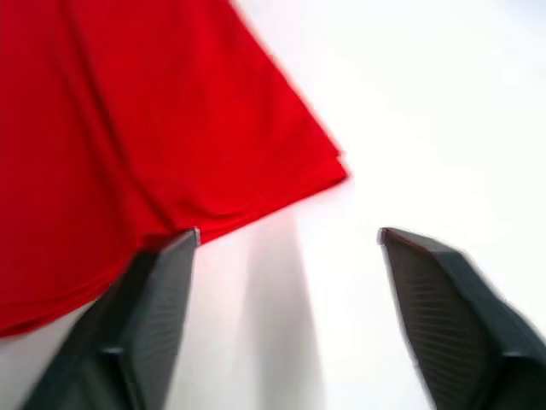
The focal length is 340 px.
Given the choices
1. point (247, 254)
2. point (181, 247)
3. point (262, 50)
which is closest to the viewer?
point (181, 247)

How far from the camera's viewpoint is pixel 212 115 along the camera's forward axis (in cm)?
16.1

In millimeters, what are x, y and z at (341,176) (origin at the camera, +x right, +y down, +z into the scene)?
(32, -12, 155)

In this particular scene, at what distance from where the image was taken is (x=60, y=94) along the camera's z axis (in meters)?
0.15

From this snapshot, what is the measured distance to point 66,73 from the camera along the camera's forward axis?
6.21 inches

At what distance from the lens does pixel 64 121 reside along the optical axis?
5.84 inches

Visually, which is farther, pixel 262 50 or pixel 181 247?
pixel 262 50

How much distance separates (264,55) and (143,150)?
0.303 feet

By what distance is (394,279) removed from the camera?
0.306 feet

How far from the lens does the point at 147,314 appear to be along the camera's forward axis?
60 mm

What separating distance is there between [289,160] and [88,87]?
0.10m

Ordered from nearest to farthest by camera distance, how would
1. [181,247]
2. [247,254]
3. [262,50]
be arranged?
1. [181,247]
2. [247,254]
3. [262,50]

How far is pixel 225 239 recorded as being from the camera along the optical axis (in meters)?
0.13

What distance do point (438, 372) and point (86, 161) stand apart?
0.15 metres

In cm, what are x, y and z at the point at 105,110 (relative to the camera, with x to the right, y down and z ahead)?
(-7.7, -4.2, 15.2)

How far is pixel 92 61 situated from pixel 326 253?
5.64 inches

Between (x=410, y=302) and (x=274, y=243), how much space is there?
0.215 ft

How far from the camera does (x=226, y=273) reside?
0.13 meters

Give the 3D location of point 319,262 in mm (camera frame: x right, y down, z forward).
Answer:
(19, 24, 135)

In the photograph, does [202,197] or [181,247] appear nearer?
[181,247]

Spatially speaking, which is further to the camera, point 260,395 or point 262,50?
point 262,50

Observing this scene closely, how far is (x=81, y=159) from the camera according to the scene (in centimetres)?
14.4

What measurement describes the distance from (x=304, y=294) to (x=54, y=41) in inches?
6.72
